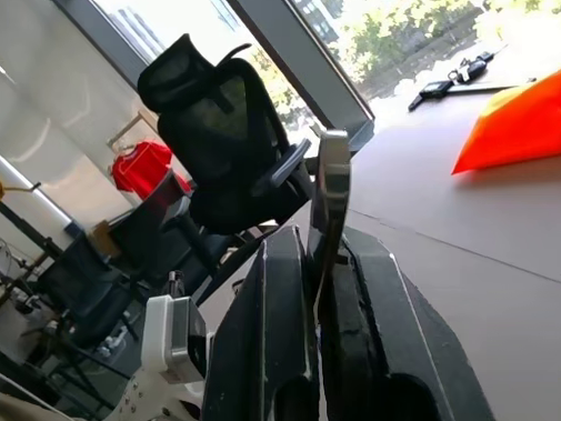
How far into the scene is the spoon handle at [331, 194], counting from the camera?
6.7 cm
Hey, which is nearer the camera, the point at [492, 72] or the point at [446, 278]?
the point at [446, 278]
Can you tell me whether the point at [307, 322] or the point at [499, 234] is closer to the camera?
the point at [307, 322]
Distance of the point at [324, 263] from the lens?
7.3 cm
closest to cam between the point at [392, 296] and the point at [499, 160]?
the point at [392, 296]
